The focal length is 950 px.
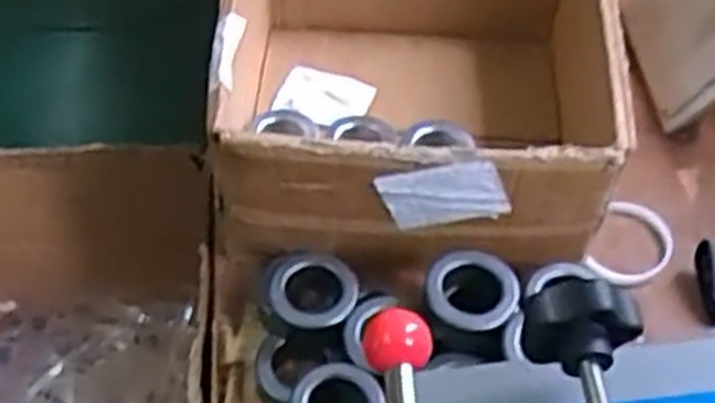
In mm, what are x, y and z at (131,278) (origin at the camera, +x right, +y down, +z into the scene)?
(-252, 85, 1058)

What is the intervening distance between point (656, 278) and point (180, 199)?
1.513ft

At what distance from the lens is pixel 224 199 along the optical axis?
75.5cm

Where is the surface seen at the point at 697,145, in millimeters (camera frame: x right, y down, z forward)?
(329, -54, 928)

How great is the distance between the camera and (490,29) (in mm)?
974

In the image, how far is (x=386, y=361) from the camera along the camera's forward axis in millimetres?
440

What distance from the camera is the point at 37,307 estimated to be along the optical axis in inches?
42.94

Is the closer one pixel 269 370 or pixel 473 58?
pixel 269 370

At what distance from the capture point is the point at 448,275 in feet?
2.403

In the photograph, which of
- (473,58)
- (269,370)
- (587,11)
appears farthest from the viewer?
(473,58)

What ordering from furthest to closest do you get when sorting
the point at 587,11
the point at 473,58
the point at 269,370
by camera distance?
the point at 473,58 → the point at 587,11 → the point at 269,370

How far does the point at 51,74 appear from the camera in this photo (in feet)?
6.738

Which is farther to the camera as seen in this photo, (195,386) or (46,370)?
(46,370)

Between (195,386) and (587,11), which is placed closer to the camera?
(195,386)

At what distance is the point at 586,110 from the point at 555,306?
1.647 ft

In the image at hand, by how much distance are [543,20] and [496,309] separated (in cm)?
35.9

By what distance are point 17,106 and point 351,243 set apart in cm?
145.2

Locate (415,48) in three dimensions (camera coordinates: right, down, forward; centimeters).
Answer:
(6.0, -16.0, 99.2)

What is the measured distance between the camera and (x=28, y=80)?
6.733 feet

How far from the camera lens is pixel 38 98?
2.022 m

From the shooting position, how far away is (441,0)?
964 mm

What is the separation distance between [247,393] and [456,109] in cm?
40.6

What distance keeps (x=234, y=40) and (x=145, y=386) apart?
17.21 inches
